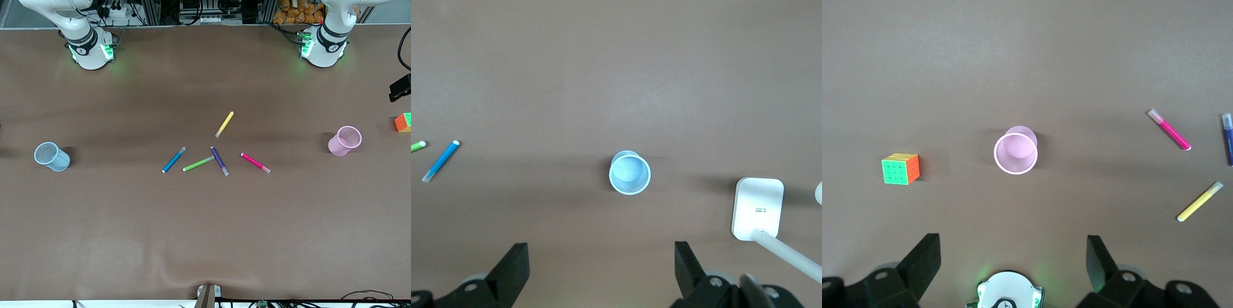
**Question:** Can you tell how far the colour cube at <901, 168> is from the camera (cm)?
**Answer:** The camera is 57.9 centimeters from the colour cube at <901, 168>.

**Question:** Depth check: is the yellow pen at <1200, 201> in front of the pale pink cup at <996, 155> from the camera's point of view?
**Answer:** No

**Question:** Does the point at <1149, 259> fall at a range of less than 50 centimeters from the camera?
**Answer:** No

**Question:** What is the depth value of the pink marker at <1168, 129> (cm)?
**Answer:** It's about 56.1 centimeters away.

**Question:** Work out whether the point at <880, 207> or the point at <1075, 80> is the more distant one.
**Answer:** The point at <880, 207> is further away.

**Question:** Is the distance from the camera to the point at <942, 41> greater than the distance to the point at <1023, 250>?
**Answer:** No

